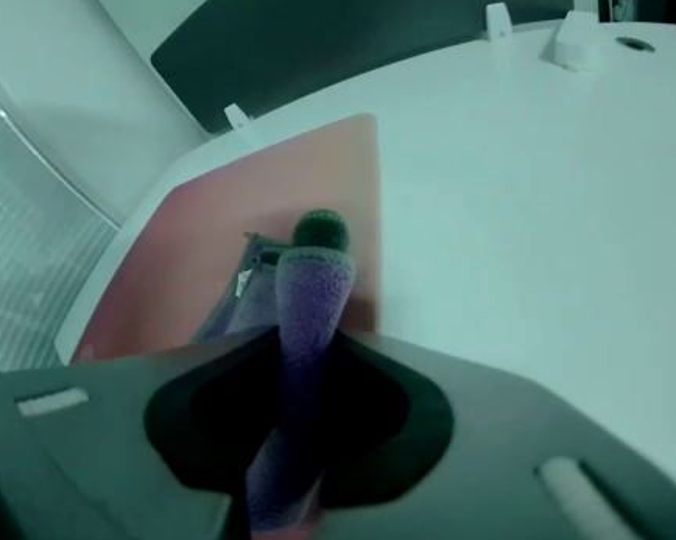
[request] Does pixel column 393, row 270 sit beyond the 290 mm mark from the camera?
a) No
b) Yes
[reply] a) No
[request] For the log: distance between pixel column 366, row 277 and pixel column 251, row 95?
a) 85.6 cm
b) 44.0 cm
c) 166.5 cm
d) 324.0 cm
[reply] b) 44.0 cm
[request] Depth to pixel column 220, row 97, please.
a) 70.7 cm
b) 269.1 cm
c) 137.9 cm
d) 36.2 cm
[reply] d) 36.2 cm
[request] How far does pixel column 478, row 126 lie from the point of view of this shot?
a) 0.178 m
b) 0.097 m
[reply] a) 0.178 m
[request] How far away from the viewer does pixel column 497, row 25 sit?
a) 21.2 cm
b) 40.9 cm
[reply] a) 21.2 cm
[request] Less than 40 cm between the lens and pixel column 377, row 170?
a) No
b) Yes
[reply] b) Yes
